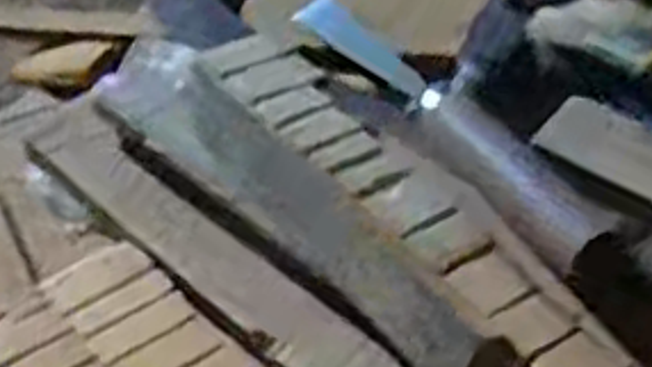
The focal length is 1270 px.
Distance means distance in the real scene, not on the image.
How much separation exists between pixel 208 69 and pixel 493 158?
143mm

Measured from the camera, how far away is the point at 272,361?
0.567 metres

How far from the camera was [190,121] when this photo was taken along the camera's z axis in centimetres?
62.2

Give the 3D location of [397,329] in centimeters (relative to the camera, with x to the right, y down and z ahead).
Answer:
(3.0, 6.1, 53.4)

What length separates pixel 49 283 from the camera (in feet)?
1.960

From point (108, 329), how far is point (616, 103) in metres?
0.278

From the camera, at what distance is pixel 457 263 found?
53.5cm

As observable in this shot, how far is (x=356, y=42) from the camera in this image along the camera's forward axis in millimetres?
694

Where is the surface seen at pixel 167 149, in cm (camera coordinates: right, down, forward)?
(-7.7, -1.7, 61.9)

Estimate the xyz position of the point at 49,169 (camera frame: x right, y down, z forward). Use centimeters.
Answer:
(-14.3, -0.7, 65.7)

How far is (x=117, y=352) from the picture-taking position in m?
0.561

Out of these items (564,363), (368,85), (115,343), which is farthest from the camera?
(368,85)

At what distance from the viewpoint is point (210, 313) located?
582 mm

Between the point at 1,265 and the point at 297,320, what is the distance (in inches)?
5.89

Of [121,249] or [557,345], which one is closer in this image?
[557,345]

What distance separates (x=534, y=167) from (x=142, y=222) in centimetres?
18.8

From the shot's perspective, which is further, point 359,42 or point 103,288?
point 359,42

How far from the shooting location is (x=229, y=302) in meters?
0.584

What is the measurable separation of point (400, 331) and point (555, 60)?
20.4 cm

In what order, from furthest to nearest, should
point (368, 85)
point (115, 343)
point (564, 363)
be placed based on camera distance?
point (368, 85)
point (115, 343)
point (564, 363)

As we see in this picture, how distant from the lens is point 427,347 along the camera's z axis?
0.526 m

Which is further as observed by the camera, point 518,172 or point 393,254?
point 518,172

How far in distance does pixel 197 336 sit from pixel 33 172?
149mm
